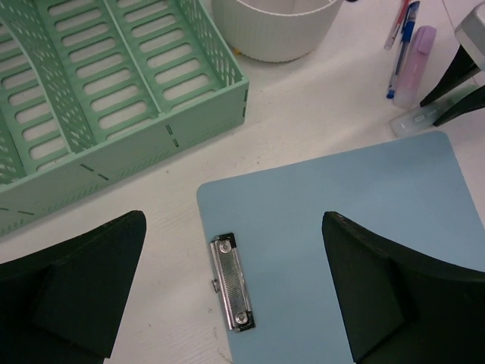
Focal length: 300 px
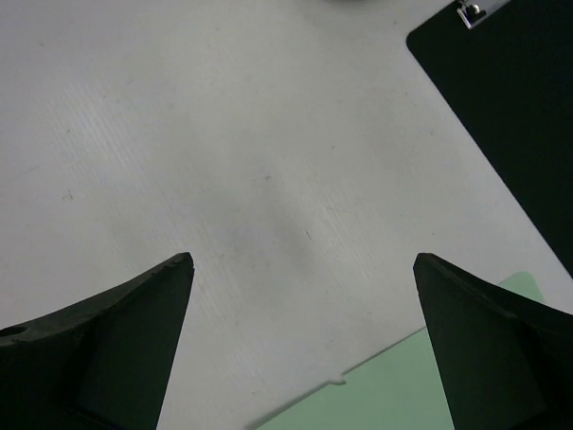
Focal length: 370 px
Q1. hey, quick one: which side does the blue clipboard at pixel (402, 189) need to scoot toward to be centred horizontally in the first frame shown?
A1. left

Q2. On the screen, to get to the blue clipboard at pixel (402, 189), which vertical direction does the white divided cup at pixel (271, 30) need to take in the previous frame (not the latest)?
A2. down

